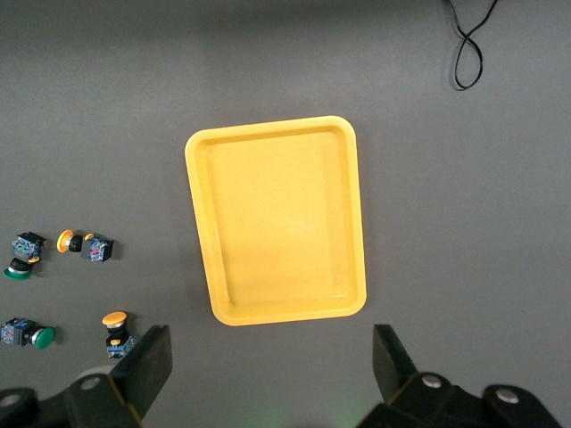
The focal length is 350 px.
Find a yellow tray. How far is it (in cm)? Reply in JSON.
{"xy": [274, 185], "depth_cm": 57.2}
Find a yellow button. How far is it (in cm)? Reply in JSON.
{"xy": [113, 318], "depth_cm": 61.4}
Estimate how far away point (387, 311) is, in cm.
61.8
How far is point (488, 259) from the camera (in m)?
0.591
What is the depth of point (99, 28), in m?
0.529
